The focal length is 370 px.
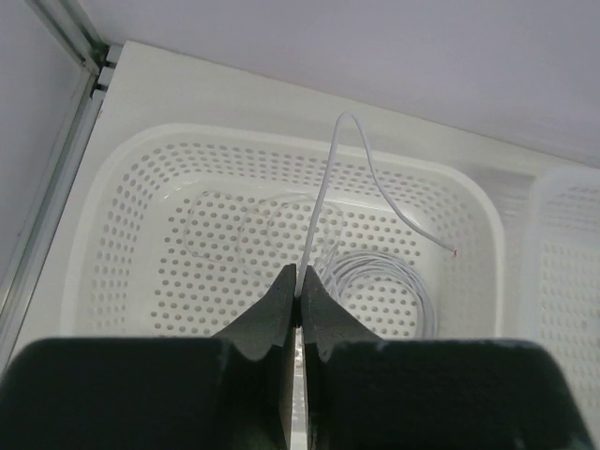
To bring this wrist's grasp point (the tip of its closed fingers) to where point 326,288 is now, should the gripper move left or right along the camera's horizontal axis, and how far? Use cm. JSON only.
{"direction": "right", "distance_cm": 3.8}

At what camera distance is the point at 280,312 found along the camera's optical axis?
0.309ft

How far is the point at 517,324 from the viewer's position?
0.289 metres

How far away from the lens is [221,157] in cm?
35.1

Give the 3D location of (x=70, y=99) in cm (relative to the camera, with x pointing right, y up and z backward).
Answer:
(-25.6, 15.7, -42.8)

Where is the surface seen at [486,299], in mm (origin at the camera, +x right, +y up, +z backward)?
(171, -57, -317)

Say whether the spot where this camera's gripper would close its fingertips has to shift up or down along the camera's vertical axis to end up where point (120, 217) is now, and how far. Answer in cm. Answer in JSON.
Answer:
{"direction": "up", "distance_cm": 3.2}

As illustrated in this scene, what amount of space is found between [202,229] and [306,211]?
0.110 metres

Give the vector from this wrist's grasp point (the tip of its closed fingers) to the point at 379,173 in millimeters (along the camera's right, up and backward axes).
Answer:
(84, 74, -193)

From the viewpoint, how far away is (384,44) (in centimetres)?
31.3

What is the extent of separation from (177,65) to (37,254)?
0.842 ft

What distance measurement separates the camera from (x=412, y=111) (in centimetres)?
41.1

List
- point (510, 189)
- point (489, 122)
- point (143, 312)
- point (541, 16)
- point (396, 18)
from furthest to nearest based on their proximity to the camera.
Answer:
point (510, 189), point (489, 122), point (143, 312), point (396, 18), point (541, 16)

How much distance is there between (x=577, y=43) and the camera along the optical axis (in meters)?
0.260

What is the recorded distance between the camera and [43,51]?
0.376 m

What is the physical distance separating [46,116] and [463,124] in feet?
1.513

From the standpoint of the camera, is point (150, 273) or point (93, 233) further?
point (150, 273)

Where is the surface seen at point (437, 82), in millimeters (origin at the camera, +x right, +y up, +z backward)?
(140, 146, -345)

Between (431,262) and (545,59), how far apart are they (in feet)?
0.678

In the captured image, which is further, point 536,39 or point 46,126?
point 46,126

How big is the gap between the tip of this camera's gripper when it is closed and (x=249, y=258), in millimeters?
236

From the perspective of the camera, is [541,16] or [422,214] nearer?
[541,16]

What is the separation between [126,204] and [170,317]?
4.62 inches

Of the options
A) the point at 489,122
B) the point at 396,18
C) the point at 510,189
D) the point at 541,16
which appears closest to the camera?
the point at 541,16

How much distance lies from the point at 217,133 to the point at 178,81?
144mm

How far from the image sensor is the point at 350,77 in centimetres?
37.7

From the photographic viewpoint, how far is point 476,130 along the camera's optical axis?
0.416 meters
